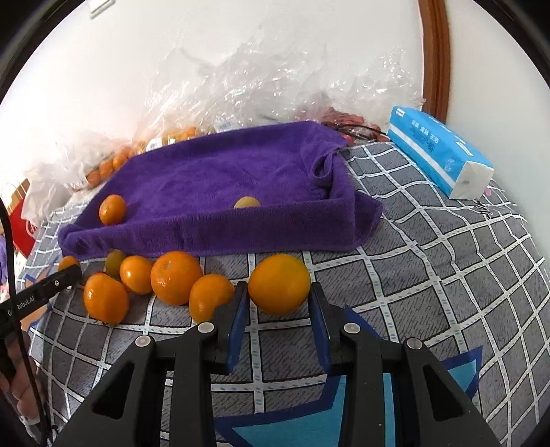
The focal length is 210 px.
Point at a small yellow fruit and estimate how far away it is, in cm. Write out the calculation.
Pixel: (245, 200)
Edges: (235, 203), (258, 200)
Size in pixels = √((258 − 235)² + (203 − 200)²) = 23 px
Real size ≈ 2.0 cm
Depth = focal length × real size ÷ size in pixels = 210 × 2.0 ÷ 23 = 18.3 cm
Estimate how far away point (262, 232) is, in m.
0.156
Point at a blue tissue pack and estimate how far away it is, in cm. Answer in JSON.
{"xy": [449, 160], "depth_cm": 16.6}
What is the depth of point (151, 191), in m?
0.261
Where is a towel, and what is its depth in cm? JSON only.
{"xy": [180, 191], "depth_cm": 24.6}
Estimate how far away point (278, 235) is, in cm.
15.6
